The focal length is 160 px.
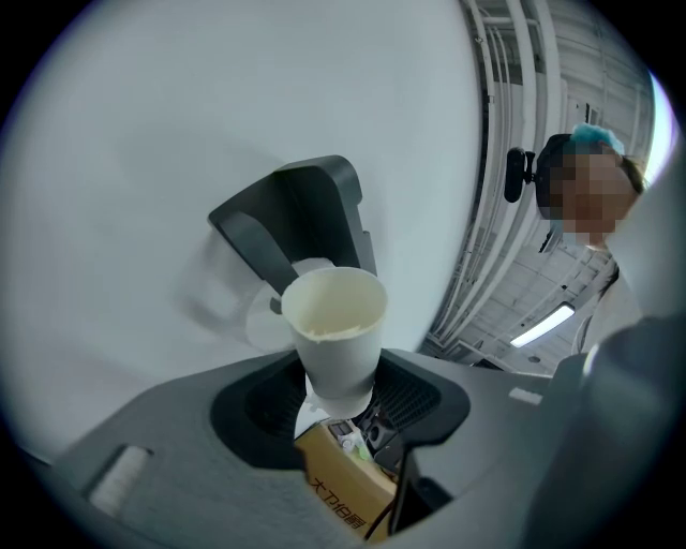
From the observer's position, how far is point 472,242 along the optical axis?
4.892 ft

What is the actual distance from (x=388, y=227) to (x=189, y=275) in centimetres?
35.1

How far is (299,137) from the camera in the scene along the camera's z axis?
145mm

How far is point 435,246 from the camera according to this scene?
71.2cm

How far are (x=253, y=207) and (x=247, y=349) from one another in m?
0.209

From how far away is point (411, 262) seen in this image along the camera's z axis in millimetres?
540

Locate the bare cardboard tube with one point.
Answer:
(334, 323)

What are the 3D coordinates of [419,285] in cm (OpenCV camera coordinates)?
(40.9, 6.6, 78.9)

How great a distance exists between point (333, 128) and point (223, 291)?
0.789ft

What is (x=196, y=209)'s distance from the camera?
0.115m

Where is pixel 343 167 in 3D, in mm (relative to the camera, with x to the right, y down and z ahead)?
(2, -75, 104)

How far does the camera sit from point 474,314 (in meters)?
2.186

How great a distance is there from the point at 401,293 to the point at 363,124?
553 mm

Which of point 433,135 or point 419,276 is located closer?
point 433,135

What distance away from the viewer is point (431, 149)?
13.35 inches

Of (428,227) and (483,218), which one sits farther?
(483,218)

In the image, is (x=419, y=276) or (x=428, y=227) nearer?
(x=428, y=227)

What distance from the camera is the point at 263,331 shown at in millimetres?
229
